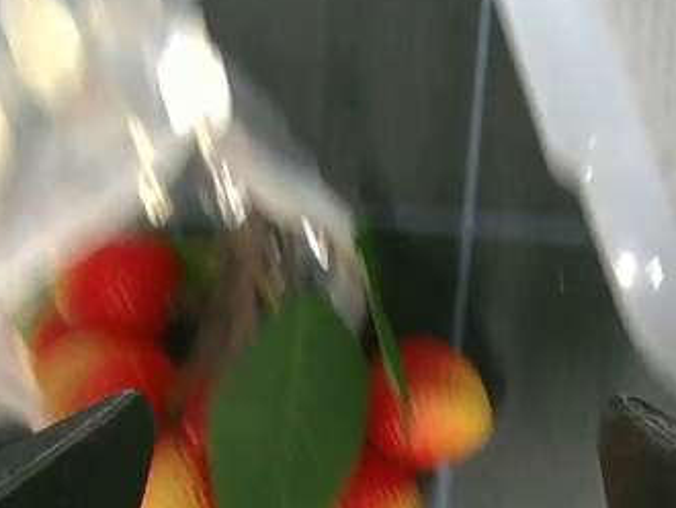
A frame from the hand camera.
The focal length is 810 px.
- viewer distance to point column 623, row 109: 14.1 centimetres
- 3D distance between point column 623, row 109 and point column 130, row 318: 17.2 centimetres
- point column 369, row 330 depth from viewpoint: 25.6 centimetres
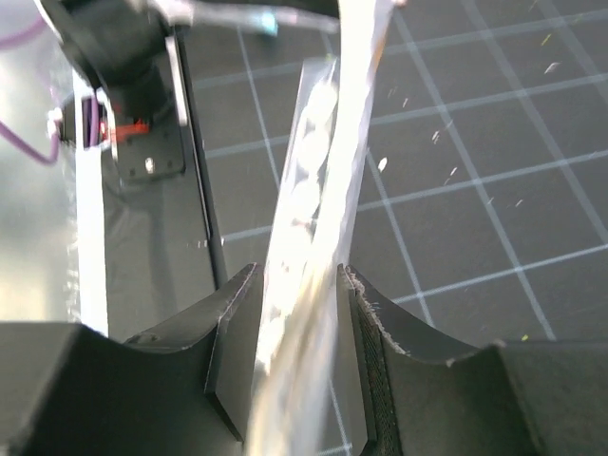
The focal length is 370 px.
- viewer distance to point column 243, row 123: 43.4 centimetres
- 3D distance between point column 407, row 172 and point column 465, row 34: 23.6 centimetres
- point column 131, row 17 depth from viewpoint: 31.2 centimetres
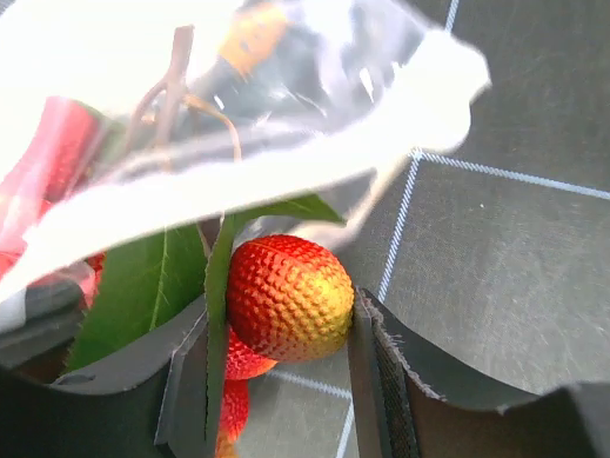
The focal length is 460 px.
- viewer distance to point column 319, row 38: 19.6 centimetres
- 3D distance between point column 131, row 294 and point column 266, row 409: 12.5 centimetres
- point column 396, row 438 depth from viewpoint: 7.9 centimetres
